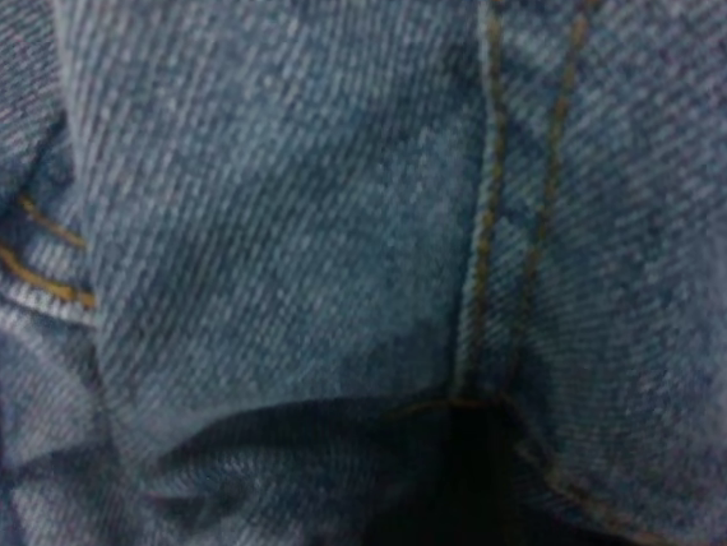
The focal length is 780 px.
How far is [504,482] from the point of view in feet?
0.322

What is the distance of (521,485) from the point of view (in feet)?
0.328

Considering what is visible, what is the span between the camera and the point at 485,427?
4.36 inches

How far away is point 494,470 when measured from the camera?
101 mm
